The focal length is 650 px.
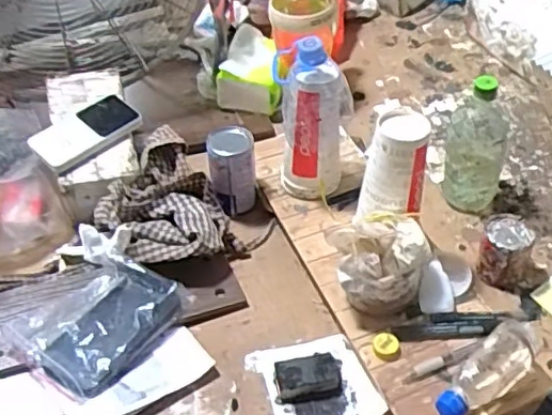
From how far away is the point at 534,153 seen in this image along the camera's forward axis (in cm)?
107.4

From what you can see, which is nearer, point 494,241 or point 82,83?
point 494,241

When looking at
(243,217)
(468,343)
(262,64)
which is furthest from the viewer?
(262,64)

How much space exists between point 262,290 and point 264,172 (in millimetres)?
220

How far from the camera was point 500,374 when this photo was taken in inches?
28.14

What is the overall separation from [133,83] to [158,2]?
27.4cm

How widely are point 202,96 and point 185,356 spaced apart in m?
0.587

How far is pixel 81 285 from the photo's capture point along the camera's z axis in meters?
0.871

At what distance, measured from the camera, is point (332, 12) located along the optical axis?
1094 mm

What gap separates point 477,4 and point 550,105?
0.293 meters

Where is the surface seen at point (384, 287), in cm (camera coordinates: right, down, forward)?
(12.8, 9.4, 75.4)

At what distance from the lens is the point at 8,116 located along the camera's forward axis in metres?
1.099

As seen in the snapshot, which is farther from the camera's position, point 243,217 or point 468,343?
point 243,217

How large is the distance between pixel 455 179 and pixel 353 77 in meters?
0.389

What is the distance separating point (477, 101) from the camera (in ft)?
2.901

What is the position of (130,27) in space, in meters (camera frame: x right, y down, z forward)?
(-0.317, -0.394, 1.458)

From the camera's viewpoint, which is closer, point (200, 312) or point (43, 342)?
point (43, 342)

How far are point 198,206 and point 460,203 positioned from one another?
405mm

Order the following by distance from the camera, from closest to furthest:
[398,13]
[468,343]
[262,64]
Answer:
[468,343] < [262,64] < [398,13]

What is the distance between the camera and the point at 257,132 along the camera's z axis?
3.918 feet

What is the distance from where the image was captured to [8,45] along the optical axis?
1294mm

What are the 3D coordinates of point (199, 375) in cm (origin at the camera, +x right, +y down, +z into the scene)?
(-9.2, 20.1, 77.1)

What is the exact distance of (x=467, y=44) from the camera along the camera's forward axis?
1.318 meters
